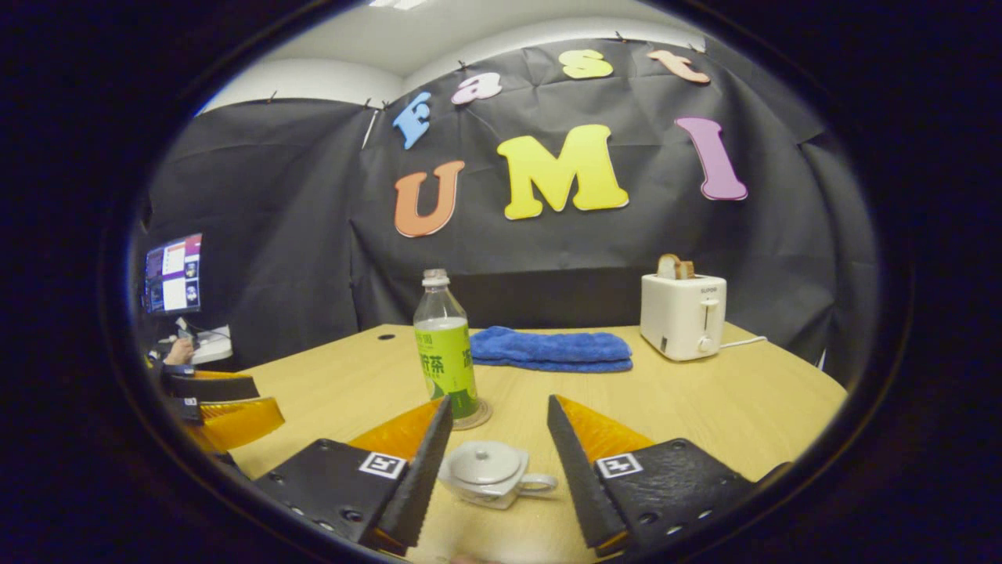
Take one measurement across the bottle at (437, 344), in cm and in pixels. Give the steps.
Physical span ≈ 5.6 cm
Edges: (418, 347), (469, 341)
Span in the image = sqrt((469 - 418)^2 + (347 - 341)^2) = 51 px
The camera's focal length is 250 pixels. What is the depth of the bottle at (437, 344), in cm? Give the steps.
Depth = focal length * physical span / span in the image = 250 * 5.6 / 51 = 27.5 cm
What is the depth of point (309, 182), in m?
0.807
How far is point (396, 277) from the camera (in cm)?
88.8
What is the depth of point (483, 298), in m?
0.752
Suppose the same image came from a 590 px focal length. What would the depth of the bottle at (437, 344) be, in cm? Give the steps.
Depth = focal length * physical span / span in the image = 590 * 5.6 / 51 = 64.8 cm
